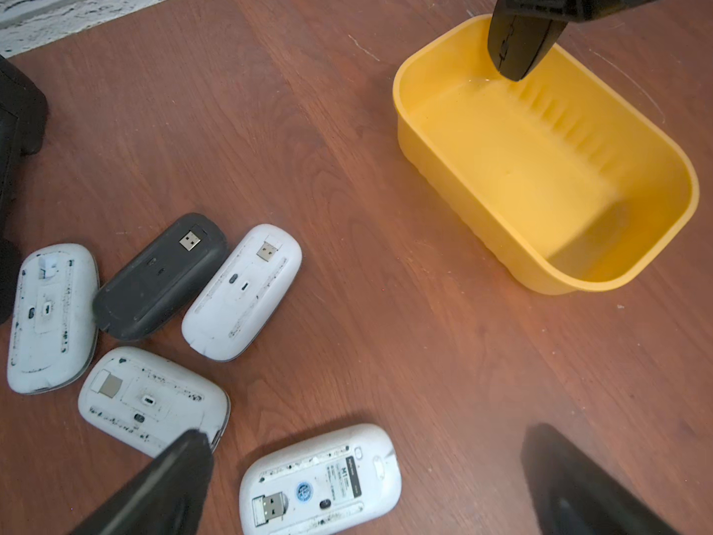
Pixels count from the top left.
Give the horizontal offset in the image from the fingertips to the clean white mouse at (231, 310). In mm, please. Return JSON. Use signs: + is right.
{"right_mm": -111}
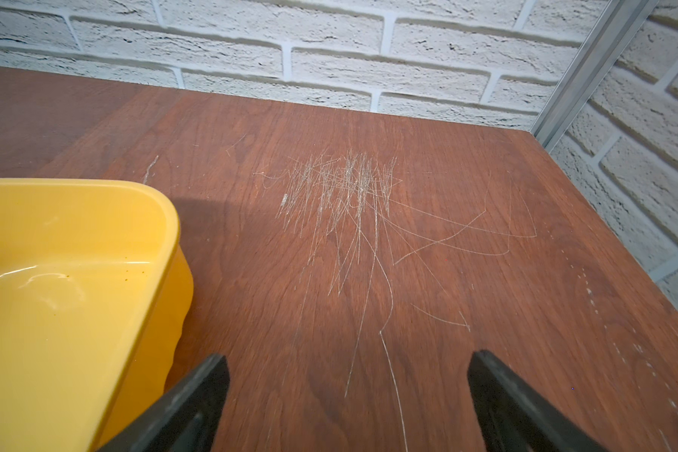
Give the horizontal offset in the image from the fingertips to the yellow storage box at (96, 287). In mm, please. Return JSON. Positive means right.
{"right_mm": -170}
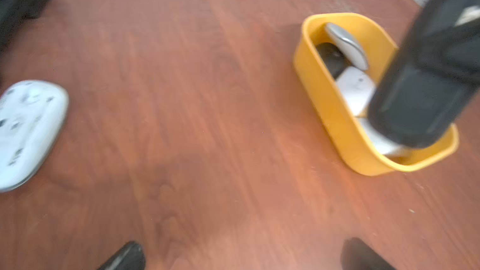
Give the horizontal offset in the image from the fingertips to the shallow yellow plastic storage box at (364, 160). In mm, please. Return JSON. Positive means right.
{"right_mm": 150}
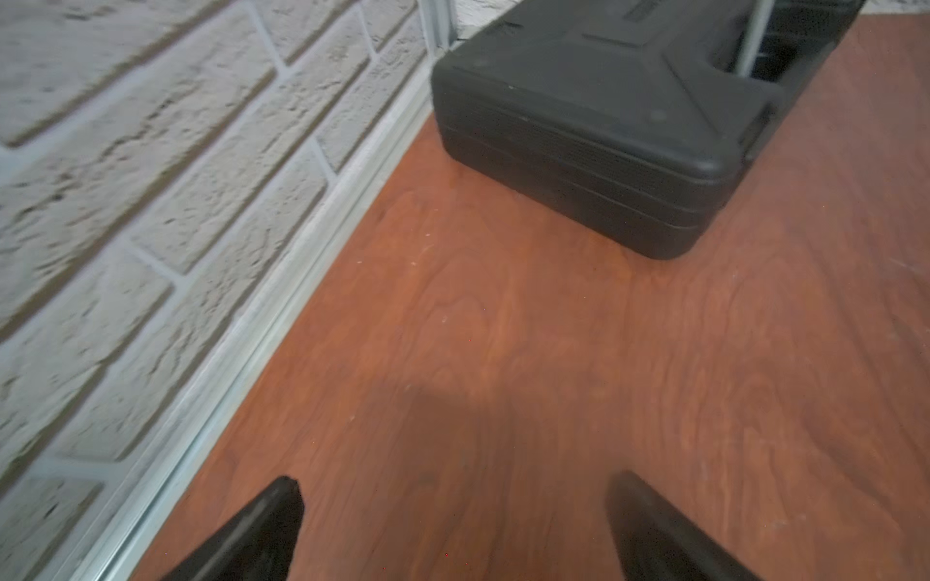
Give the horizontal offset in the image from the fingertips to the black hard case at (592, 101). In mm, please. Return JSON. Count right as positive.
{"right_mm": 68}
